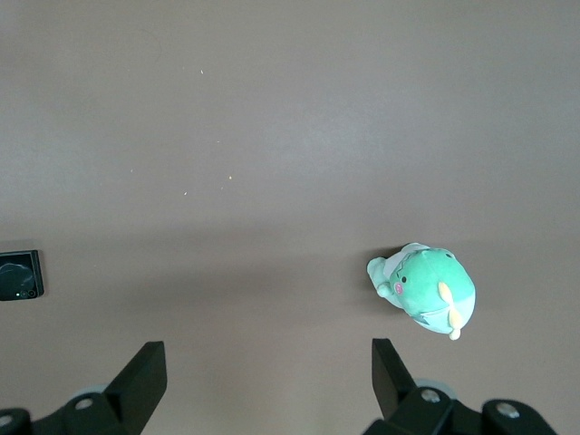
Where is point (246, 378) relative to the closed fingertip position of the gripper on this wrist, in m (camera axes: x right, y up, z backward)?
(-0.073, -0.232, -0.475)

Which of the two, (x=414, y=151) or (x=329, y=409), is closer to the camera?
(x=414, y=151)

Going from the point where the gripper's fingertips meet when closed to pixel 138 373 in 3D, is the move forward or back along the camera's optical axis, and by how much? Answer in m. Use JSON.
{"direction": "back", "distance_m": 0.040}

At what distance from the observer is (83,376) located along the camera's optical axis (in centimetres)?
63.4

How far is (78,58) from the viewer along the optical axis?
56.6cm

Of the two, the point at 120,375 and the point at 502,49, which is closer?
the point at 120,375

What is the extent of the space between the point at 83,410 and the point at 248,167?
0.512 m

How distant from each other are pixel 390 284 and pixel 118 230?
1.501 ft

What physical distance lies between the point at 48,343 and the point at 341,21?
0.754 m

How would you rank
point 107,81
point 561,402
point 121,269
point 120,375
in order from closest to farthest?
point 120,375 < point 107,81 < point 121,269 < point 561,402

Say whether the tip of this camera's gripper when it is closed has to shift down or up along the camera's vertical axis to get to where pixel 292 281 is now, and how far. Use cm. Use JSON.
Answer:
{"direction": "down", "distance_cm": 5.0}

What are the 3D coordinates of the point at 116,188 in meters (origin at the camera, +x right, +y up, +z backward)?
(-0.299, 0.053, -0.593)

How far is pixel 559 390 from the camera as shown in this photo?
2.132 feet

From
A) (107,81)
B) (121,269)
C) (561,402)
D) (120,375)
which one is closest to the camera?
(120,375)

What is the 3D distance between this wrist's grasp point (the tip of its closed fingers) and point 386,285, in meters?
0.393

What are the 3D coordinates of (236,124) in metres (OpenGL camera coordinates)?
(-0.092, 0.157, -0.583)

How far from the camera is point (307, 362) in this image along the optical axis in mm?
636

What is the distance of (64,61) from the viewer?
56.6 cm

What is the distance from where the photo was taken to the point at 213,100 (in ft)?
1.893

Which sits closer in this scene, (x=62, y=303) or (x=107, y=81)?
(x=107, y=81)

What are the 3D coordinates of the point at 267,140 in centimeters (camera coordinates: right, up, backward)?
(-4.1, 13.0, -58.7)

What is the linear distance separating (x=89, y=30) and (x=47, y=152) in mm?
212

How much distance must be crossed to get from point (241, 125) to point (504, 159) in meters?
0.451

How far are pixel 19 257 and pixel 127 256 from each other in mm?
179

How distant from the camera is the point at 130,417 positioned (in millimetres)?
119

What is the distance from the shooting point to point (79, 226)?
60.0 centimetres

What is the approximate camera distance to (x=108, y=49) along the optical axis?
22.23 inches
